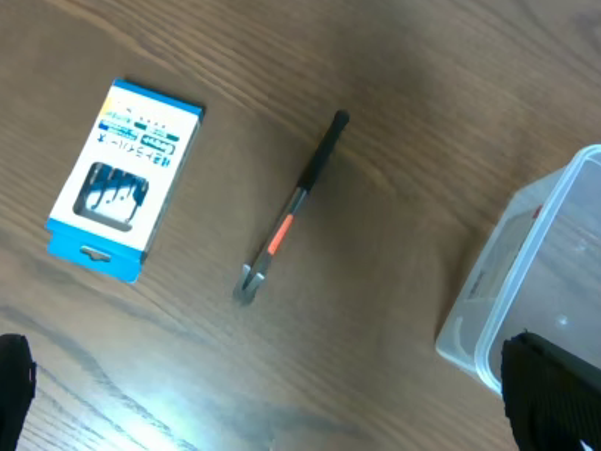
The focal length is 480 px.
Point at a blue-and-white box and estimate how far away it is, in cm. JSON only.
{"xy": [109, 208], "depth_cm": 37.2}
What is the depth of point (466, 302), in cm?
36.4
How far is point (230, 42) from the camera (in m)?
0.436
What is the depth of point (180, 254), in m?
0.388
